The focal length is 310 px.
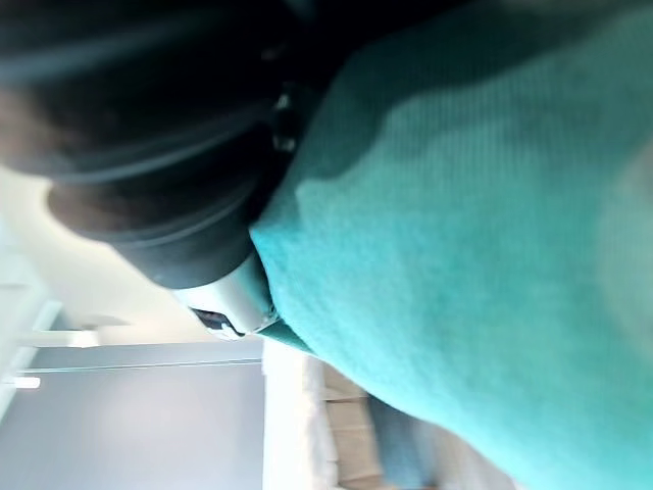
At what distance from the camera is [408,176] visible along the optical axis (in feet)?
0.25

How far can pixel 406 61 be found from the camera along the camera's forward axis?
7.7 cm

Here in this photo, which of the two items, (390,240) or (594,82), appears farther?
(390,240)

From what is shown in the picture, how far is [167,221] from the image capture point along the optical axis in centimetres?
6.2

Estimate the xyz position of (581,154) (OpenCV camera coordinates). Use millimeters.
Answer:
(51, -20, 59)

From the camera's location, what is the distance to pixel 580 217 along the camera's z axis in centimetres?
6.1

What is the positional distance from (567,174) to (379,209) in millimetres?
39

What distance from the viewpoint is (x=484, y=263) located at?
72 millimetres

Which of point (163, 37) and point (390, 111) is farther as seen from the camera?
point (390, 111)

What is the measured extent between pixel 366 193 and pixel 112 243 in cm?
6.2

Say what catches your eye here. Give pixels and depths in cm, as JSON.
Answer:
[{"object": "teal cloth", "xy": [480, 255], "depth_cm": 7.2}]

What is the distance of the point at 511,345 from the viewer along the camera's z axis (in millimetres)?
73

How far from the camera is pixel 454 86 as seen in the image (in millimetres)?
62

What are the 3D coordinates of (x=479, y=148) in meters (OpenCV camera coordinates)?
(0.035, -0.024, 0.068)

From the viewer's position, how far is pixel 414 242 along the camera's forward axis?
79 mm

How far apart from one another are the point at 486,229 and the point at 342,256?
0.124 ft

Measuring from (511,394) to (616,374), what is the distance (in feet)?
0.08
